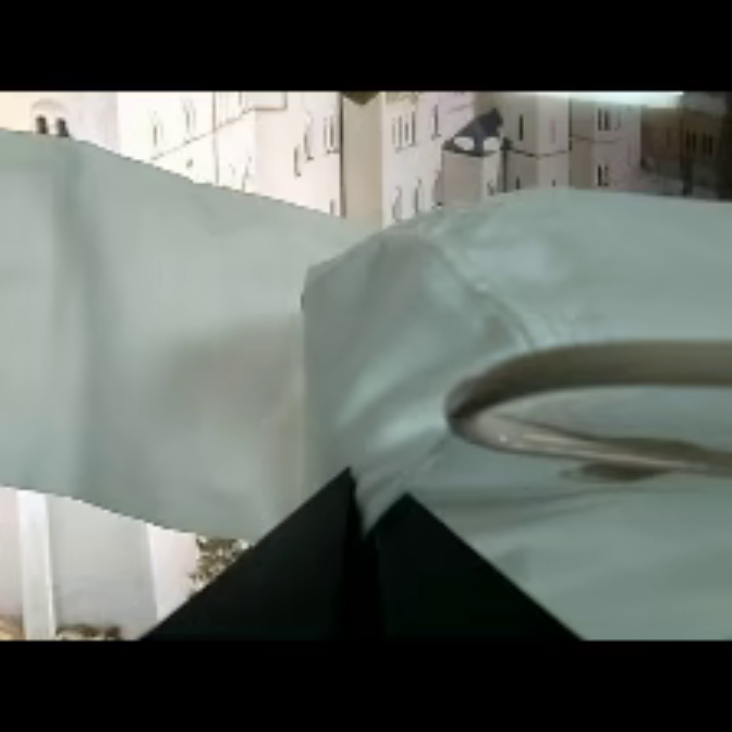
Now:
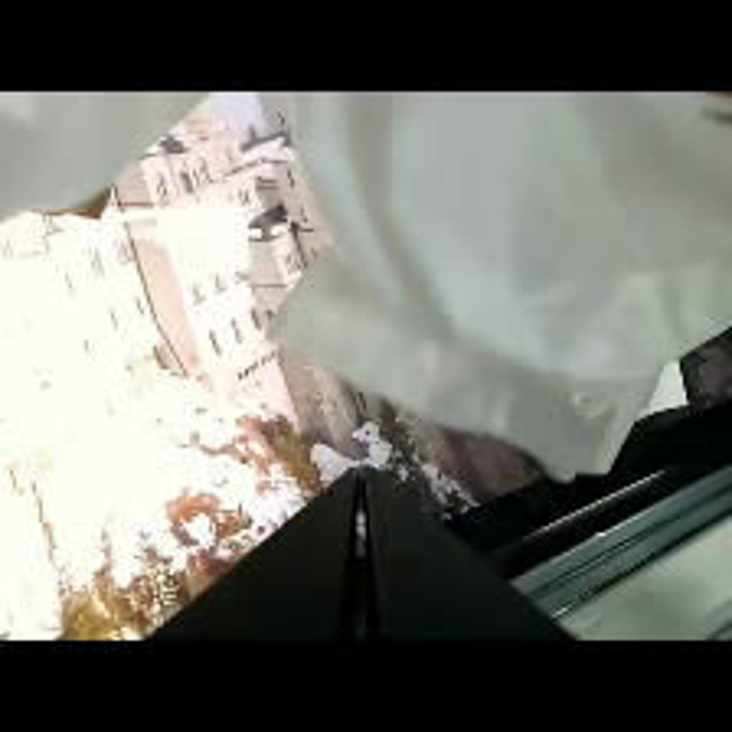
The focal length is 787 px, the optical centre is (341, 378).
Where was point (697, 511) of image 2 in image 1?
out of view
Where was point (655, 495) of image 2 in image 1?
out of view
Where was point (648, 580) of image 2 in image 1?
out of view
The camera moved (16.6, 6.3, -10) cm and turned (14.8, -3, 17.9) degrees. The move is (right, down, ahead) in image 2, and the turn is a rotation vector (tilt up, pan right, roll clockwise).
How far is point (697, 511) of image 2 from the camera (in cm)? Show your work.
In image 1: out of view, so can't triangulate
Estimated depth ≈ 69.6 cm
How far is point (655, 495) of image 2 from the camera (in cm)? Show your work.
In image 1: out of view, so can't triangulate
Estimated depth ≈ 68.0 cm
